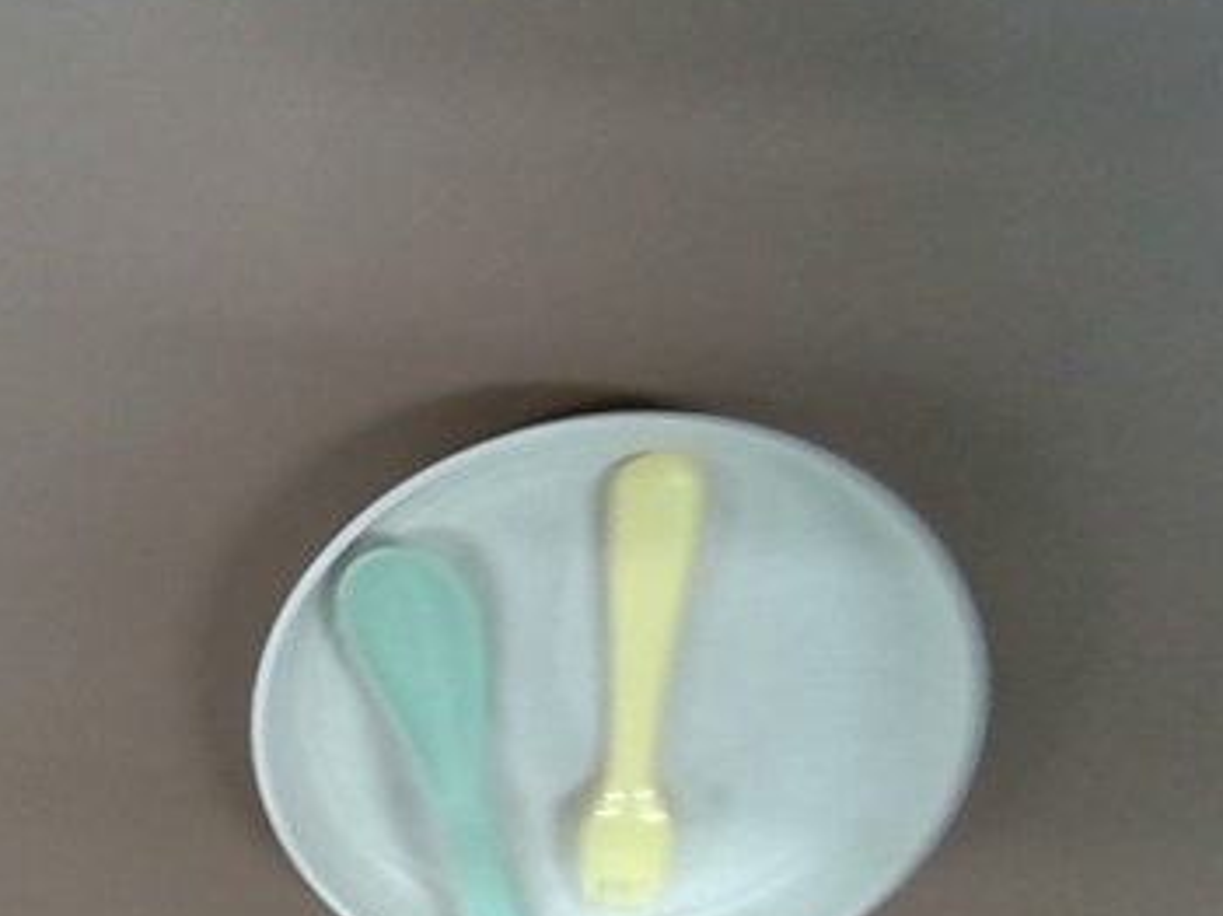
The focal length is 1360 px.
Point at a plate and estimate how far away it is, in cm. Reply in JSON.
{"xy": [826, 704], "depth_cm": 39.5}
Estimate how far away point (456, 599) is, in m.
0.37
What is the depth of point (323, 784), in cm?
40.6
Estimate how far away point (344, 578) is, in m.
0.36
